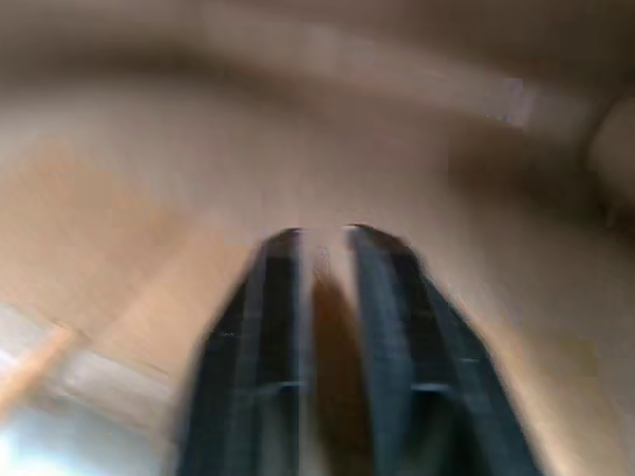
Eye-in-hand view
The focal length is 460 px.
please estimate depth for point <448, 329>
Answer in inches.
2.8 inches.
How far does point <485, 351> lie from the point of view of this shot, in inches?
2.8 inches.
How distant is point <369, 371> from point <416, 349>, in inches?
0.3 inches.
how far away is point <437, 424> from the camera in this shot
Answer in inches.
2.5 inches.
